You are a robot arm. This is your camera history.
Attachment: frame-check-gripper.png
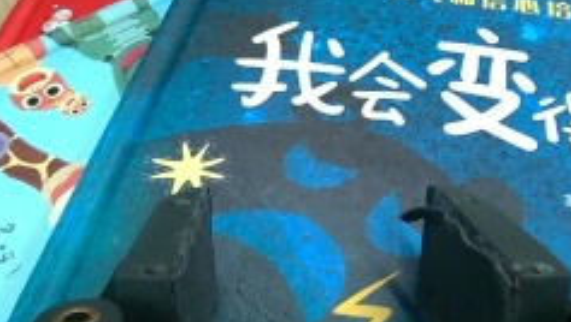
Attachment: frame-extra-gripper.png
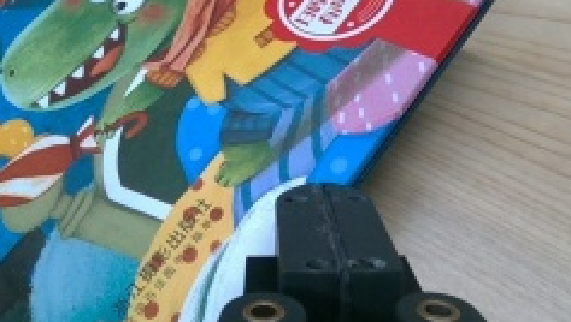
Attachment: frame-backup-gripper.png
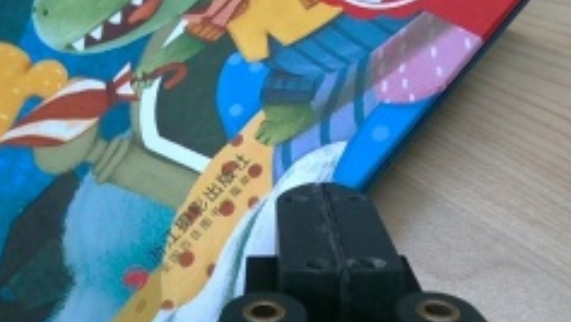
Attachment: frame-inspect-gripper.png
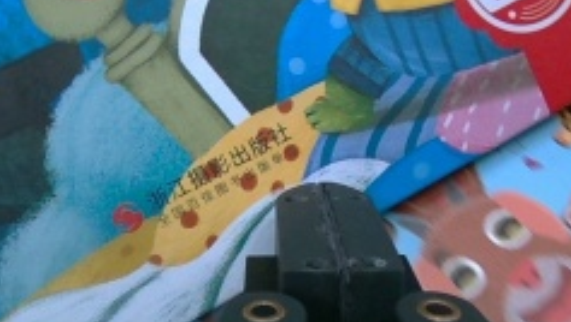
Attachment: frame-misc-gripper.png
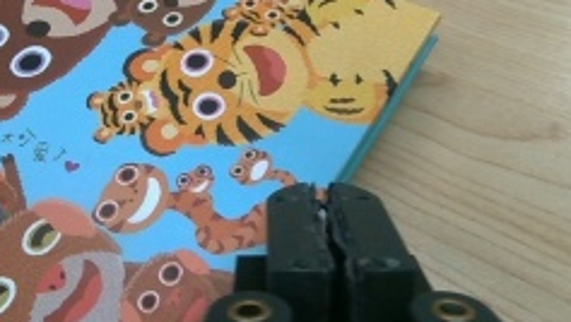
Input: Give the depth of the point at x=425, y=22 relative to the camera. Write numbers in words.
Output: fourteen centimetres
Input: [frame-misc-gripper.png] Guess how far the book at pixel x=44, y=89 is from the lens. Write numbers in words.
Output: fourteen centimetres
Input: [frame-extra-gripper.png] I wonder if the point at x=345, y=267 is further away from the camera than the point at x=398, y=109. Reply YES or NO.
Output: NO
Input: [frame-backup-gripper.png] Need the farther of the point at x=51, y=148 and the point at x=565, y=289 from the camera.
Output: the point at x=51, y=148
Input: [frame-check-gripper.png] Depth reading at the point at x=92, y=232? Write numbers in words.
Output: twelve centimetres
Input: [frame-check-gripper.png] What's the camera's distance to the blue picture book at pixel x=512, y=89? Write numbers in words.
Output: fourteen centimetres
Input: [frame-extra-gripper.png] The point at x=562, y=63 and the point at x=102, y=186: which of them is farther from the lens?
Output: the point at x=562, y=63
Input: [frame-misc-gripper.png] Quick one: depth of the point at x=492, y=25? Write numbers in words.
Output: seventeen centimetres
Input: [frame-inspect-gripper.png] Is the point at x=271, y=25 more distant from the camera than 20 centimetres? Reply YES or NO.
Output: NO
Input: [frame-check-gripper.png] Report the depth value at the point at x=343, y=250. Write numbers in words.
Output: eleven centimetres
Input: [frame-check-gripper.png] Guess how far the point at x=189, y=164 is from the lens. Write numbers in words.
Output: thirteen centimetres
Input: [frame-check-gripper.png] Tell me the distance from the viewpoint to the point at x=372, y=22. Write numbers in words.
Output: sixteen centimetres
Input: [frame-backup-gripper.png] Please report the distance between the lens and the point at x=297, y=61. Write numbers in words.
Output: sixteen centimetres
